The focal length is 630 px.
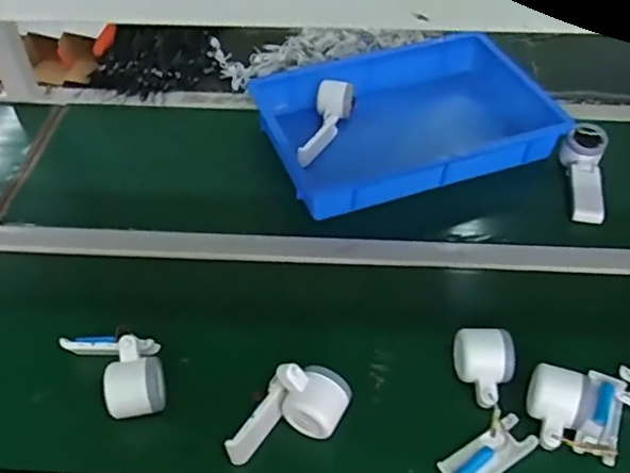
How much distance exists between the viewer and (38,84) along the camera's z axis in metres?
1.100

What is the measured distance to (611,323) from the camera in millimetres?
764

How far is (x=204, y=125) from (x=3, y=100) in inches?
14.04

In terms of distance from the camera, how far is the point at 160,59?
114.7 centimetres

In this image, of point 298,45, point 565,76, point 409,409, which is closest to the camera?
point 409,409

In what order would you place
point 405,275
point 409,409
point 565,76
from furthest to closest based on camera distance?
point 565,76 → point 405,275 → point 409,409

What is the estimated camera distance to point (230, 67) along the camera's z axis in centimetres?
113.9

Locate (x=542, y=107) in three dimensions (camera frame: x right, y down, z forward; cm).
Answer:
(34.9, -19.9, 96.5)

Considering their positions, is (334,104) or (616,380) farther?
(334,104)

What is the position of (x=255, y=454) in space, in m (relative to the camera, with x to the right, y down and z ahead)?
(-0.061, 0.225, 0.649)

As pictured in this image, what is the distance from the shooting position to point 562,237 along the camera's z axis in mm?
868

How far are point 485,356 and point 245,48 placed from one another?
76.9 cm

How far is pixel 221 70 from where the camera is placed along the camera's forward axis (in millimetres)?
1139

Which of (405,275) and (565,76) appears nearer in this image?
(405,275)

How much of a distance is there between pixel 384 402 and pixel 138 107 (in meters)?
0.675

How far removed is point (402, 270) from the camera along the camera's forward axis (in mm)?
828

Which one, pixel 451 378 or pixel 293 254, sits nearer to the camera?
pixel 451 378

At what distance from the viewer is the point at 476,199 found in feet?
3.093

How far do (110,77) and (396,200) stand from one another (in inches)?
22.13

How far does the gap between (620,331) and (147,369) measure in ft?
1.822

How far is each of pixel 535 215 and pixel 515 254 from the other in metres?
0.097

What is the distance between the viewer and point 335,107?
989mm

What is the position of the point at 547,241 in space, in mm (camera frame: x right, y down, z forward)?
(319, 7, 862)
